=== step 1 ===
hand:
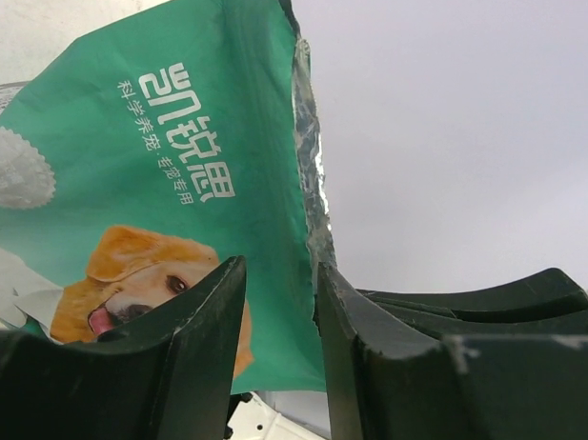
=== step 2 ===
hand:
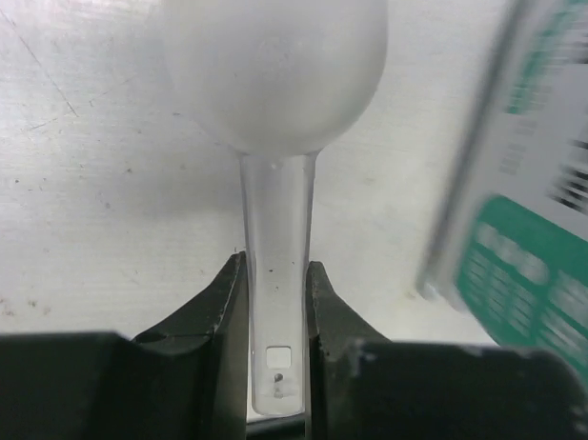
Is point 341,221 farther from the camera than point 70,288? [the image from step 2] Yes.
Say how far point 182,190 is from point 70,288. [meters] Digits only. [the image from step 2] 0.076
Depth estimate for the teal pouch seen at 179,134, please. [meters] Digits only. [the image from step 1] 0.155
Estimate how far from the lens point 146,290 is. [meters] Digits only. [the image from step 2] 0.202
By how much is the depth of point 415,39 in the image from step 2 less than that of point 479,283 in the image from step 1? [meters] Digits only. 0.418
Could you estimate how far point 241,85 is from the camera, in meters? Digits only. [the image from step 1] 0.139
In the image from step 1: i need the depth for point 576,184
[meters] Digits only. 0.527
